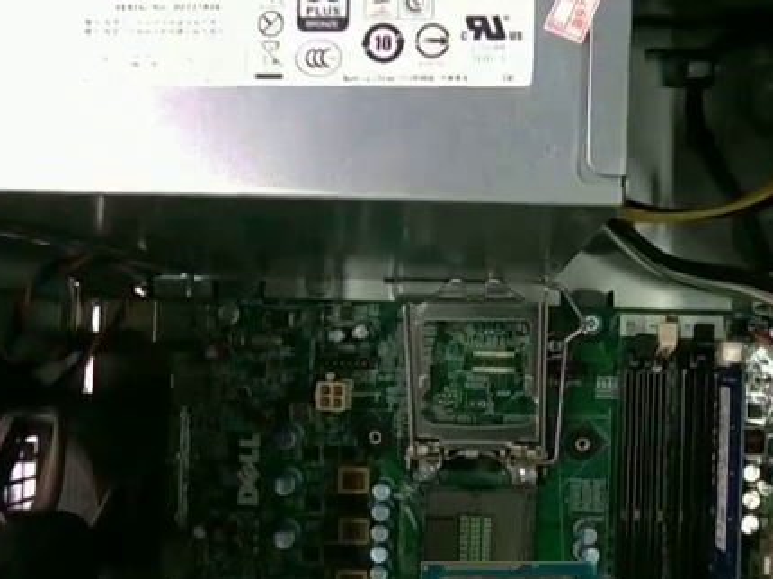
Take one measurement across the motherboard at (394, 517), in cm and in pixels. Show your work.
Real span ≈ 20.8 cm
Endpoints: (173, 509), (755, 532)
Span in pixels = √((755 - 173)² + (532 - 509)²) = 582 px
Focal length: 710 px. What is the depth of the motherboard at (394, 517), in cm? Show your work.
Distance from the camera = focal length × real span / span in pixels = 710 × 20.8 / 582 = 25.4 cm
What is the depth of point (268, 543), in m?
0.260
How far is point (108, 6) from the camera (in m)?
0.119
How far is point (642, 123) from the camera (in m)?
0.268
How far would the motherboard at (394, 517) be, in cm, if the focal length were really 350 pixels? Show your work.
Distance from the camera = focal length × real span / span in pixels = 350 × 20.8 / 582 = 12.5 cm
